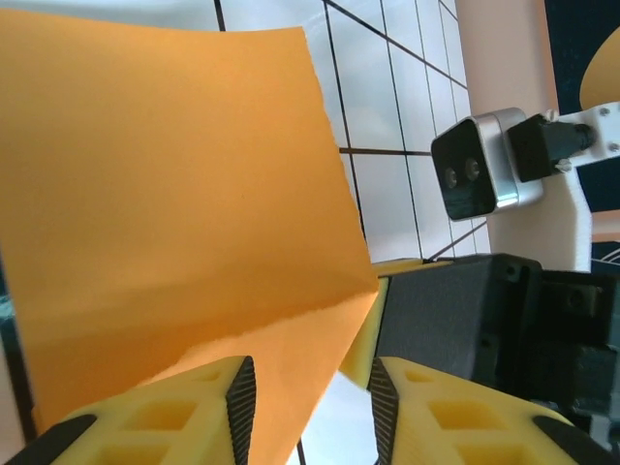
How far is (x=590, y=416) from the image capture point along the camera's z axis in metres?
0.110

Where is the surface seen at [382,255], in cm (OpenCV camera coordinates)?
(5.4, 1.5, 27.9)

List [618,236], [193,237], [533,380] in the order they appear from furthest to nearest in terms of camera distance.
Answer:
[618,236]
[193,237]
[533,380]

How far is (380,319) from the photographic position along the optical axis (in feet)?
0.394

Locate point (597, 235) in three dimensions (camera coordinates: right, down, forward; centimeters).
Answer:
(40.7, 0.2, 53.4)

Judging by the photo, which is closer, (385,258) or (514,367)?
(514,367)

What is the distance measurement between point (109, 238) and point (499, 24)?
642 millimetres

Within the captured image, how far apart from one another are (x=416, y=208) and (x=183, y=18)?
0.248 meters

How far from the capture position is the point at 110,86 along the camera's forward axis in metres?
0.126

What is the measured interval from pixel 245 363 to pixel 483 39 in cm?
64.8

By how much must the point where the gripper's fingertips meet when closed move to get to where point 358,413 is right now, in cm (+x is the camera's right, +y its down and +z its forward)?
(3.0, 7.5, 13.9)

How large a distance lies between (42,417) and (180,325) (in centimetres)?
4.7

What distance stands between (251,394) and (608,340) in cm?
10.4

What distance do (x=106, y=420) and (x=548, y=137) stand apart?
159mm

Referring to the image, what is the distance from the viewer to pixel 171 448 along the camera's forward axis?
5.7 cm

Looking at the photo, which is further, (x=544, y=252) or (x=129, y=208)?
(x=544, y=252)

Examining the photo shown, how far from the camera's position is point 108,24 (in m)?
0.128

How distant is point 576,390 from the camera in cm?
10.9

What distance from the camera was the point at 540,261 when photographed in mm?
155

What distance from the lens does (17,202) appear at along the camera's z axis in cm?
10.3

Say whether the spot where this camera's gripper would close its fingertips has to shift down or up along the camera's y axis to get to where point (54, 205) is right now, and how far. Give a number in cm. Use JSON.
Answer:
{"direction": "up", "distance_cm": 4.3}

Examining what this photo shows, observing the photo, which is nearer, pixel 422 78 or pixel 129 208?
pixel 129 208

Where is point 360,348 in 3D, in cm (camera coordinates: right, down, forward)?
(1.7, 3.6, 12.1)

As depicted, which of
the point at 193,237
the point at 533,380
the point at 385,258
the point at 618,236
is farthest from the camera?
the point at 618,236

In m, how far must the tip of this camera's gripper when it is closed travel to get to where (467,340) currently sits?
0.055

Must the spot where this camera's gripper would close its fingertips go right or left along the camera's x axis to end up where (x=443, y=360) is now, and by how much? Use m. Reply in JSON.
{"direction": "right", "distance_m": 0.041}

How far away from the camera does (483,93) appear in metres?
0.585
